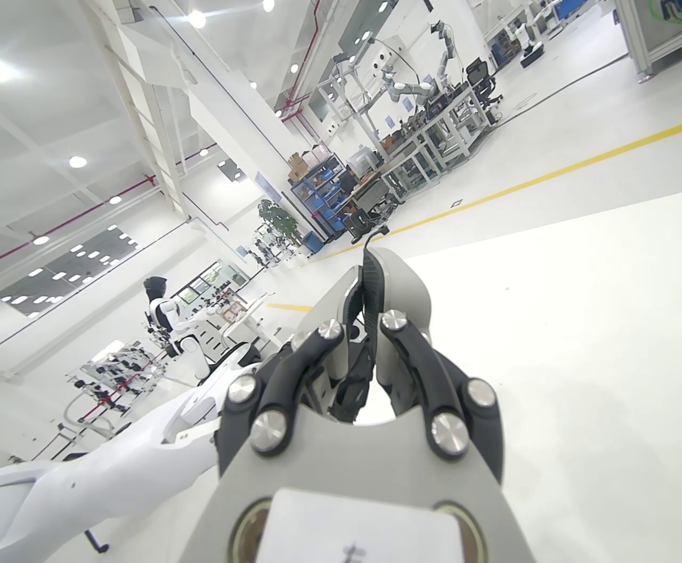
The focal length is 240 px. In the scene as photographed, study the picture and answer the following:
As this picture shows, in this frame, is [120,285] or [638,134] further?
[120,285]

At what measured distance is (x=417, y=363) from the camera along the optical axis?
0.255 feet

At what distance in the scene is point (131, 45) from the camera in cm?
371.5

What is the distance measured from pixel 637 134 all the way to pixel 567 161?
1.300 feet

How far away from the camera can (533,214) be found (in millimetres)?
1743

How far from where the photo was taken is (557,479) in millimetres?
225

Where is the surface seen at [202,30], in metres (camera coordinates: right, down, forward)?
(-2.882, -4.216, 4.303)

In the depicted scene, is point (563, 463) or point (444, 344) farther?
point (444, 344)

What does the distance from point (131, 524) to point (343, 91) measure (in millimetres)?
5770

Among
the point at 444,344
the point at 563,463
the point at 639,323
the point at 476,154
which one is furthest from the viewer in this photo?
the point at 476,154

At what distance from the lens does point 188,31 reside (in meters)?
4.20

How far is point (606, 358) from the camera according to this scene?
27.0 cm

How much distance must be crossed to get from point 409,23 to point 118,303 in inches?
351.64

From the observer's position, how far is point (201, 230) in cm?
663.0

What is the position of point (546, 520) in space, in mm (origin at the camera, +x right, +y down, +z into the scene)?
(165, 229, 210)

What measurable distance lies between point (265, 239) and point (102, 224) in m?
3.90

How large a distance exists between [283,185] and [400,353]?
17.088 feet

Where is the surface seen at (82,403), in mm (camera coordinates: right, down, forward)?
(-5046, 2539, 4265)

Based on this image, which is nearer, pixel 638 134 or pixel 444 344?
pixel 444 344

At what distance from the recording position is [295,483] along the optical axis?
0.06 meters

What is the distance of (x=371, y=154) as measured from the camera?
4476 mm

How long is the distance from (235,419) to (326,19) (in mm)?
7618

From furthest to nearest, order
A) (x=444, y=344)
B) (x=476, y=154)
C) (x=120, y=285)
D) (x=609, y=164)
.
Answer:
(x=120, y=285) → (x=476, y=154) → (x=609, y=164) → (x=444, y=344)
